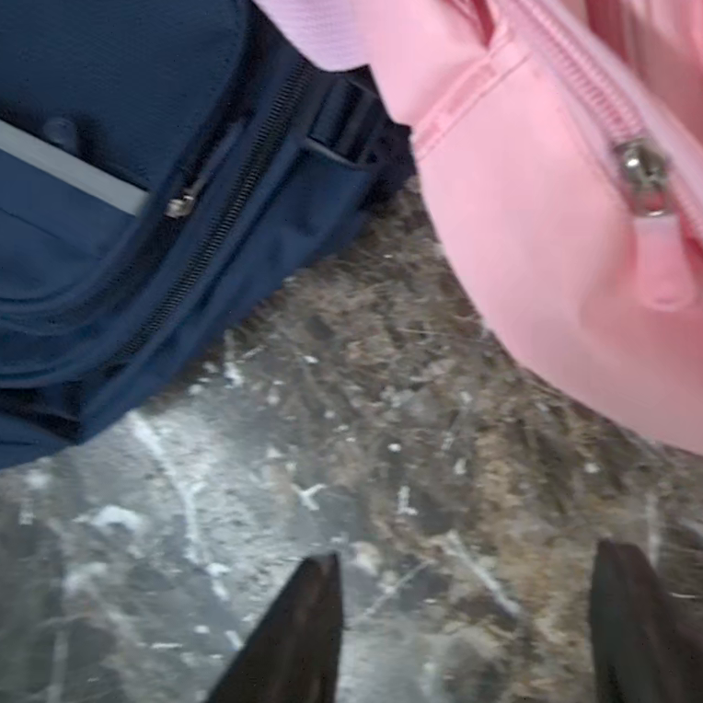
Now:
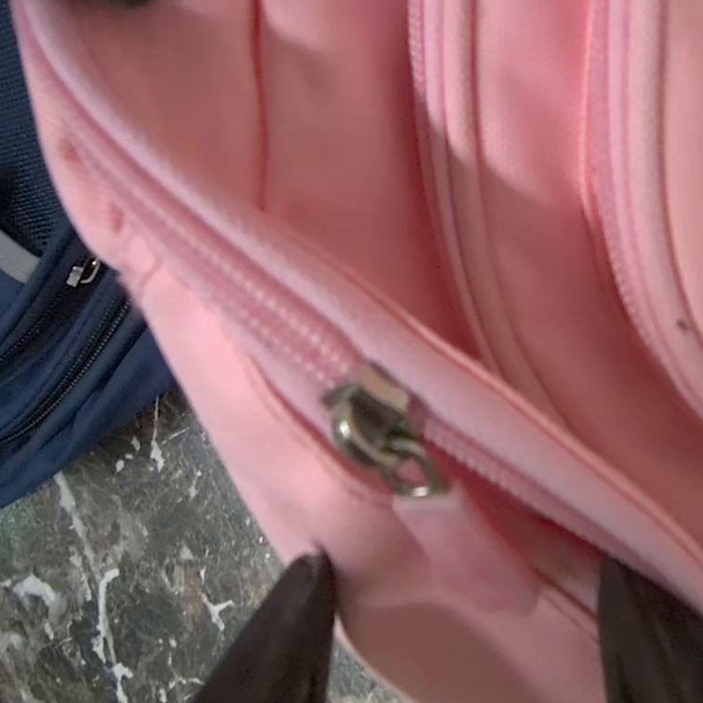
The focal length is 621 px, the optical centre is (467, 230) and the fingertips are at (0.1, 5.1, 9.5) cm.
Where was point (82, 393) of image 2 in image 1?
[182, 314]
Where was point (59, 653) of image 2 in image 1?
[149, 569]
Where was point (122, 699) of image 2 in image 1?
[221, 593]
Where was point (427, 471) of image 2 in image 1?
[663, 200]
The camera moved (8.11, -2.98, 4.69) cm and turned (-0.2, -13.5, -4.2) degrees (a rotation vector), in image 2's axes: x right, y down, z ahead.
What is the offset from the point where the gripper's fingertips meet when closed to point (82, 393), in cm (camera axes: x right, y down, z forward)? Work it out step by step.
Match in image 1: (182, 314)
Lens distortion: small
Corrected for the turn = (182, 314) rotated by (0.2, 13.5, 4.2) degrees = (340, 291)
Disparity in x = 340 - 82 = 258 px
Pixels from centre = 340 - 467 = -127 px
Depth = (focal length * move right - pixels from centre * move ahead) / disparity = (621 * 8.11 - (-127) * 4.69) / 258 = (5036.31 - (-595.63)) / 258 = 5631.94 / 258 = 21.8 cm
Right of the camera ~ -13.5 cm
Down from the camera ~ 5.4 cm
From the fingertips = (right, down, depth) - fingertips = (-13.5, 5.4, 21.8) - (0.1, 5.1, 9.5) = (-13.6, 0.3, 12.3) cm
Would closing now pinch that exact spot? no
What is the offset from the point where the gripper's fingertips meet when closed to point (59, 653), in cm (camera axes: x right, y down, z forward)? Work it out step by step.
Match in image 1: (149, 569)
Lens distortion: small
Corrected for the turn = (149, 569) rotated by (0.2, 13.5, 4.2) degrees = (296, 520)
Disparity in x = 296 - 59 = 237 px
Pixels from centre = 296 - 467 = -171 px
Depth = (focal length * move right - pixels from centre * move ahead) / disparity = (621 * 8.11 - (-171) * 4.69) / 237 = (5036.31 - (-801.99)) / 237 = 5838.3 / 237 = 24.6 cm
Right of the camera ~ -16.2 cm
Down from the camera ~ 15.7 cm
From the fingertips = (right, down, depth) - fingertips = (-16.2, 15.7, 24.6) - (0.1, 5.1, 9.5) = (-16.3, 10.6, 15.1) cm
Would closing now pinch that exact spot? no
